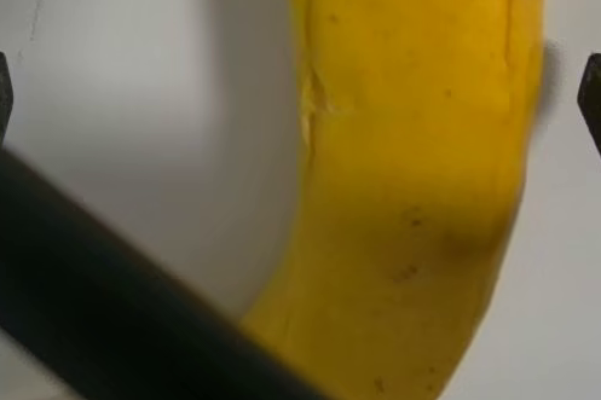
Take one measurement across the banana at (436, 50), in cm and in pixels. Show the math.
Actual size: about 3.2 cm
Endpoints: (295, 45), (540, 55)
Apparent size = sqrt((540 - 295)^2 + (55 - 45)^2) = 245 px
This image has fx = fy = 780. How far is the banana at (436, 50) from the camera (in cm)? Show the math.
Depth = focal length * actual size / apparent size = 780 * 3.2 / 245 = 10.2 cm
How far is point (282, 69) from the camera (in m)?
0.140
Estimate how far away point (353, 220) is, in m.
0.113
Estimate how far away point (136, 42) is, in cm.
13.9
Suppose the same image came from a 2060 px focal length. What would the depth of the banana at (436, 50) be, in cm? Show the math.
Depth = focal length * actual size / apparent size = 2060 * 3.2 / 245 = 26.9 cm
